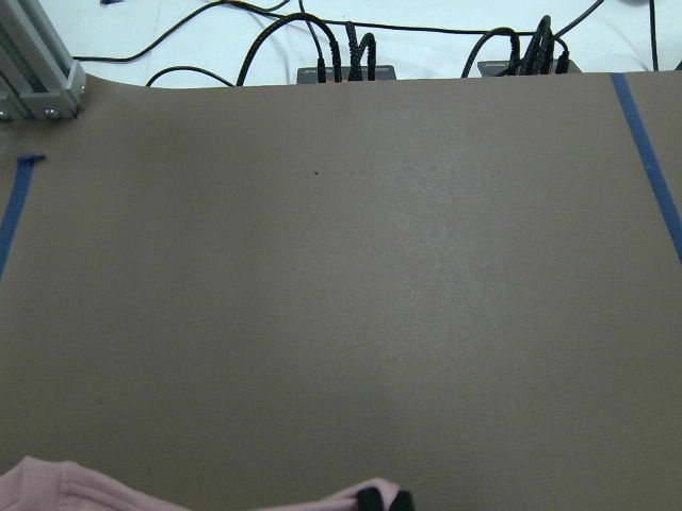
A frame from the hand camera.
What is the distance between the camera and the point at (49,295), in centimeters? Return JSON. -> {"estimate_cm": 27.2}
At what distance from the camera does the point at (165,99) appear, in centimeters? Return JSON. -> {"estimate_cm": 34.1}
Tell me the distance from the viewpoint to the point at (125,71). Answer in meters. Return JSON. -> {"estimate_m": 0.494}
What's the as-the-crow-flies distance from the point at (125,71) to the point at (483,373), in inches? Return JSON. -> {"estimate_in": 17.7}
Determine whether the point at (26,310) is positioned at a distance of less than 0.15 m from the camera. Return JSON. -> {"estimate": false}
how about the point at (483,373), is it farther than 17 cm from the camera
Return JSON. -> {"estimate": true}
